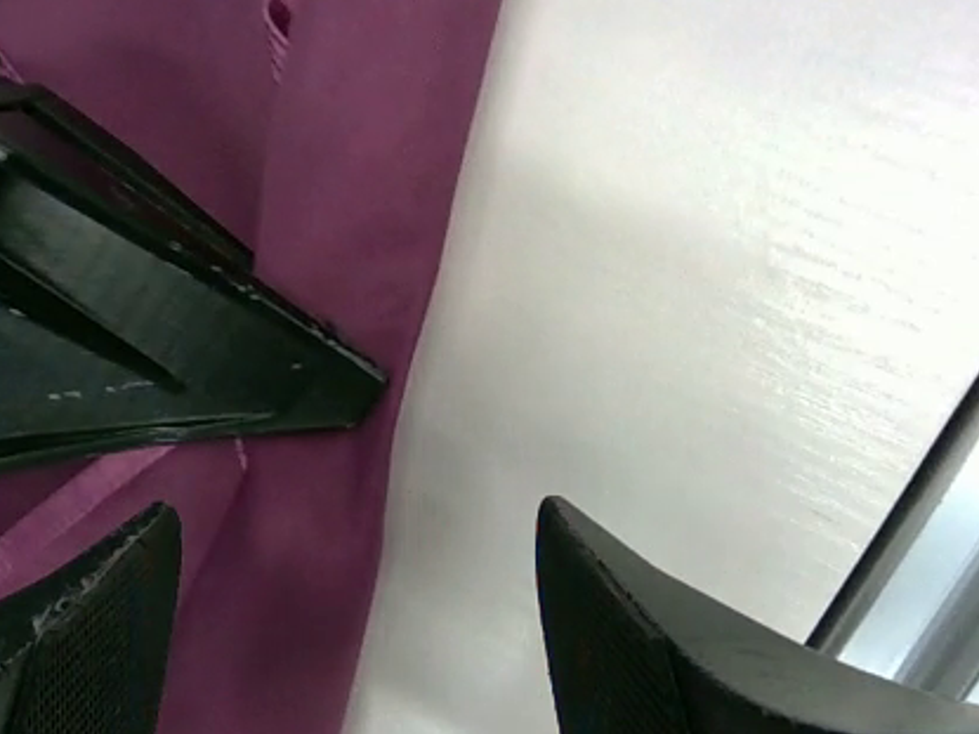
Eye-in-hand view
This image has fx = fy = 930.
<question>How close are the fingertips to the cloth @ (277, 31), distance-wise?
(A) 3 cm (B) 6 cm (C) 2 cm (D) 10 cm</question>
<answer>D</answer>
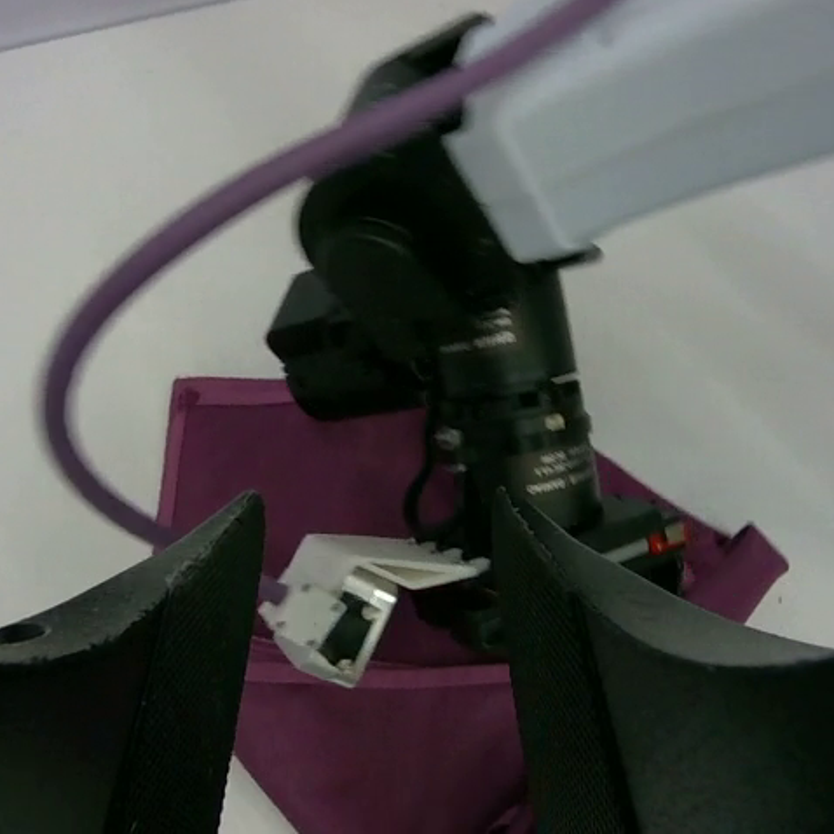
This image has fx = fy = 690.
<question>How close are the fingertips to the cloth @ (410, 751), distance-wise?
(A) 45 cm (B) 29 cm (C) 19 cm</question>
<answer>C</answer>
